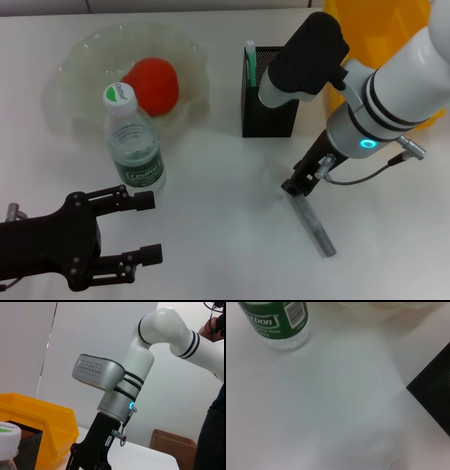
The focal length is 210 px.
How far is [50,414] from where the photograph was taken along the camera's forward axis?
581 millimetres

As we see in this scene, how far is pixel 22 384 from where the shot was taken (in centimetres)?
78.5

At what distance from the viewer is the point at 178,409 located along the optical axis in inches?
103.00

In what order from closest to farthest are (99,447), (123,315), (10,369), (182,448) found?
1. (99,447)
2. (10,369)
3. (123,315)
4. (182,448)

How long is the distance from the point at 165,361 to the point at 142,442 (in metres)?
1.025

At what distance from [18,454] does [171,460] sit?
0.563 meters

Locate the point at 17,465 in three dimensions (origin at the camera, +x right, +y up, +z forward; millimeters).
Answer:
(-142, -121, 332)

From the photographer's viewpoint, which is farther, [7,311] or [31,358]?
[31,358]

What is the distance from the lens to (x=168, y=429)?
2633mm

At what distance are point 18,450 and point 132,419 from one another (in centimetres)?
251.8

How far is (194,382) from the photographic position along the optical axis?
2588mm

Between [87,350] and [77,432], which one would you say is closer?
[77,432]

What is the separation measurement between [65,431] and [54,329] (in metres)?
0.487

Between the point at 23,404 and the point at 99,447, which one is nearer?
the point at 99,447

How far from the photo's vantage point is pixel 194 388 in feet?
8.510

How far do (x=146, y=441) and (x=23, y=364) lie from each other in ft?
7.102

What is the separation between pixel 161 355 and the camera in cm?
257.7

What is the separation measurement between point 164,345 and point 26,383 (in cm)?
207.0

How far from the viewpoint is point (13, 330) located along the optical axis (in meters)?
0.664

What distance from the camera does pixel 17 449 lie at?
0.561 ft

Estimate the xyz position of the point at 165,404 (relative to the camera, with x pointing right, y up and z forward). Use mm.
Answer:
(677, -209, 2615)

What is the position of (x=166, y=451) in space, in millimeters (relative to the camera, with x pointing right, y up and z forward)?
(651, -738, 2448)

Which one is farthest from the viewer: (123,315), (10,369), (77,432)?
(123,315)
